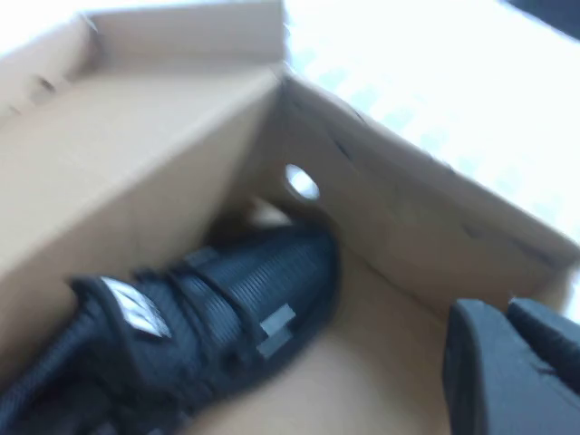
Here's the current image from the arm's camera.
**Question:** Quick one: the shoe at (209,317) or the box wall at (408,227), which is farther out from the camera?
**Answer:** The box wall.

**Question:** What's the camera depth reading for the spot at pixel (314,394)?
**Answer:** It's 34.0 centimeters away.

**Question:** What is the depth separation between the spot at pixel (165,343) and the spot at pixel (226,412), the farther of the two?
**Answer:** I'd say 5.9 centimeters.

**Question:** From where this photo was taken, how far away is the spot at pixel (243,38)?
**Answer:** Roughly 34.5 centimeters from the viewpoint.

**Question:** How far into the scene is the spot at pixel (62,342), counting from the camera?
**Answer:** That's 24.7 centimeters.

**Question:** The spot at pixel (85,242): more than 10 centimeters from the lens or not?
**Answer:** Yep

**Question:** distance the box wall at (408,227) and the shoe at (209,317)
**Answer:** Looks like 14.2 centimeters.

**Question:** How far is the spot at pixel (314,394) away from the spot at pixel (165,343)?
**Answer:** The distance is about 11.4 centimeters.

